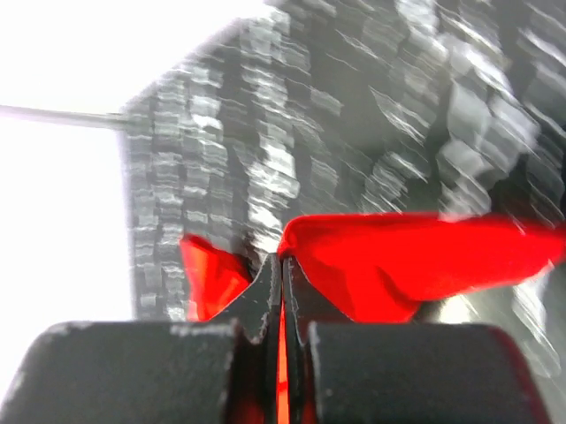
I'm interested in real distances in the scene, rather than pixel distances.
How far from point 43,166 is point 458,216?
2.566 feet

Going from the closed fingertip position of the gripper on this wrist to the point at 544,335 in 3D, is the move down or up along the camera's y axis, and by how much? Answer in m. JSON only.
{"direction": "down", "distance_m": 0.054}

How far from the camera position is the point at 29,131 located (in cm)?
68.9

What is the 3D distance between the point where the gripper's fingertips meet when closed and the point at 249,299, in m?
0.057

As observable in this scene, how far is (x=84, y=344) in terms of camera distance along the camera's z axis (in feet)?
0.107

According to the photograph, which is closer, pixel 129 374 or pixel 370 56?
pixel 129 374

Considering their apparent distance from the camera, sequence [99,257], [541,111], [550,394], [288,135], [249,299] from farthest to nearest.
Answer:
[99,257]
[288,135]
[541,111]
[249,299]
[550,394]

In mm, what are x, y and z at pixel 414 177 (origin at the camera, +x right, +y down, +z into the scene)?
(100, -30, 272)

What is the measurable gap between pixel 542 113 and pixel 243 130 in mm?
315

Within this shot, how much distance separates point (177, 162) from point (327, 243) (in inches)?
18.21

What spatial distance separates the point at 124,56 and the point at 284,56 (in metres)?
0.267

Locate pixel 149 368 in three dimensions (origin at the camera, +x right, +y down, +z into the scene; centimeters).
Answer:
(-1.2, 1.4, 3.1)

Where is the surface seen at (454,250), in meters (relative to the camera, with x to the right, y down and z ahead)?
(0.108, 0.022, 0.222)

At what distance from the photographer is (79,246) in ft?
2.468

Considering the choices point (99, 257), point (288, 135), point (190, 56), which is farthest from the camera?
point (99, 257)

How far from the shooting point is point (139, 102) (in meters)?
0.707

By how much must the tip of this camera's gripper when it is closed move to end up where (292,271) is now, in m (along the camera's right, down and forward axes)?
(0.004, 0.000, -0.031)

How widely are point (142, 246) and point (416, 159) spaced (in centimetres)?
62.0

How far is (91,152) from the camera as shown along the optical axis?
0.765m

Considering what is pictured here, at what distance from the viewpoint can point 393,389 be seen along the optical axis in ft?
0.099

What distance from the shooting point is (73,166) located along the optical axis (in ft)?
2.438

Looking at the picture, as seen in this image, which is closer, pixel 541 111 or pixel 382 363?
pixel 382 363

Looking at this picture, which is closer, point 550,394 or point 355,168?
point 550,394

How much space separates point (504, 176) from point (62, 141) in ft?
2.650

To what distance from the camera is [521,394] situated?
3.0 centimetres

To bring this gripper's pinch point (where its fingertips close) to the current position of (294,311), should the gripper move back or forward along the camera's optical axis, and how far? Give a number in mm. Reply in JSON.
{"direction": "back", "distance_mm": 66}

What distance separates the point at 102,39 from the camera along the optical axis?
1.457ft
